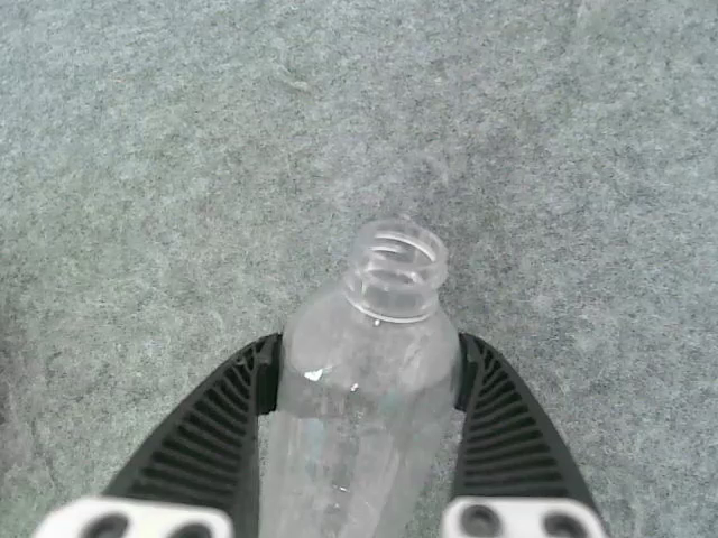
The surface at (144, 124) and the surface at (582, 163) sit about 25 centimetres from each other.
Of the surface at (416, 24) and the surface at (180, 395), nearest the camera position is the surface at (180, 395).
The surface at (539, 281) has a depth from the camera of 24 centimetres.
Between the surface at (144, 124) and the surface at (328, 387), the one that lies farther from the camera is the surface at (144, 124).
